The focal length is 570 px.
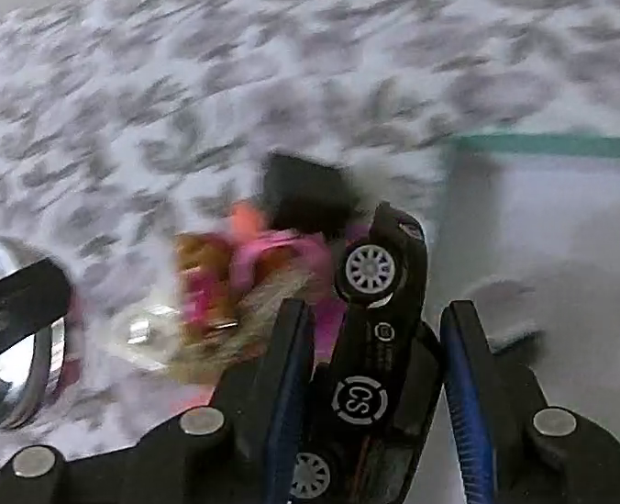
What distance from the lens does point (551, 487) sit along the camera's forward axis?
0.071m

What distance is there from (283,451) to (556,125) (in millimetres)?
306

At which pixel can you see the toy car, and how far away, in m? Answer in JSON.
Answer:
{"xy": [370, 365], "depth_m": 0.110}

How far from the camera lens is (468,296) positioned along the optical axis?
10.89 inches

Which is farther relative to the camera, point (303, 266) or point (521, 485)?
point (303, 266)

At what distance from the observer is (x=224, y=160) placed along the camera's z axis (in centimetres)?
40.3

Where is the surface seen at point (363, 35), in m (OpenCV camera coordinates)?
(0.041, -0.170, 0.421)

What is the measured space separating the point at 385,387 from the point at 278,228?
0.211 meters

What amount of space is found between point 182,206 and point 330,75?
5.73 inches

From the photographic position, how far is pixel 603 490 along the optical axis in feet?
0.210

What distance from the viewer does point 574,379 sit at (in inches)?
10.02

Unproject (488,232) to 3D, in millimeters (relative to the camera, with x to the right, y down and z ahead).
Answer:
(100, -9, 307)

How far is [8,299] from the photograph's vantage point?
144mm

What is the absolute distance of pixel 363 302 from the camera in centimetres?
11.2

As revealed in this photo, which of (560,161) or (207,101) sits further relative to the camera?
(207,101)

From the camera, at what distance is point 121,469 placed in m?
0.081

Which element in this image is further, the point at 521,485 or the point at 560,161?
the point at 560,161

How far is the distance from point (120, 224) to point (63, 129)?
0.157 metres
